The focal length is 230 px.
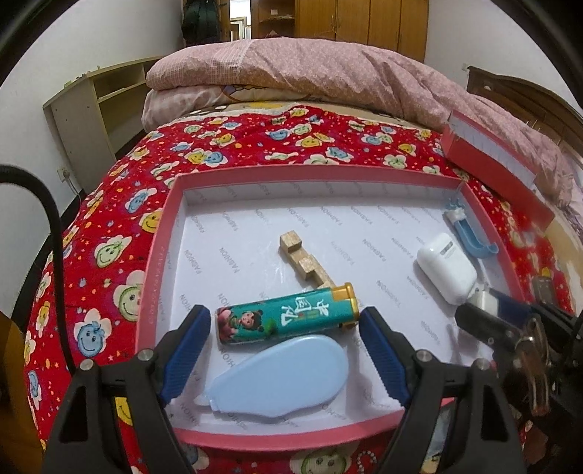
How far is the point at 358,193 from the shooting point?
0.19 m

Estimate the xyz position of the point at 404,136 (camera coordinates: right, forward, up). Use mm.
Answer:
(221, 374, 198)

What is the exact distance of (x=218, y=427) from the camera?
0.09m

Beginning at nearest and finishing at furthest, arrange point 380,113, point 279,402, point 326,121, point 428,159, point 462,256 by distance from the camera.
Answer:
1. point 279,402
2. point 462,256
3. point 428,159
4. point 326,121
5. point 380,113

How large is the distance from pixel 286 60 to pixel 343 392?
70.9 centimetres

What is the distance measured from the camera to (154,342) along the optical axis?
0.10 meters

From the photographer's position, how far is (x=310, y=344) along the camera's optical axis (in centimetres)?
11.0

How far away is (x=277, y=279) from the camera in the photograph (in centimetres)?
14.6

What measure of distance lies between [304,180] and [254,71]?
500 mm

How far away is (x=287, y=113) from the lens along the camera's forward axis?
14.86 inches

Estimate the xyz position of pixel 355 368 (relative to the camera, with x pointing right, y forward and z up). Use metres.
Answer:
(0.039, 0.115, -0.077)

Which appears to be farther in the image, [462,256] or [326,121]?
[326,121]

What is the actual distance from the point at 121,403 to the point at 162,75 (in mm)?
743

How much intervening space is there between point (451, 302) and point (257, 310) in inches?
5.42

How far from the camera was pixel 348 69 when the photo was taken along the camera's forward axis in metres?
0.50

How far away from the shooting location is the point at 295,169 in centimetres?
17.2

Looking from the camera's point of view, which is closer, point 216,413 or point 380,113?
point 216,413

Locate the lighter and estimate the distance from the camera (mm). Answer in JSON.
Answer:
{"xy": [285, 319], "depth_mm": 114}
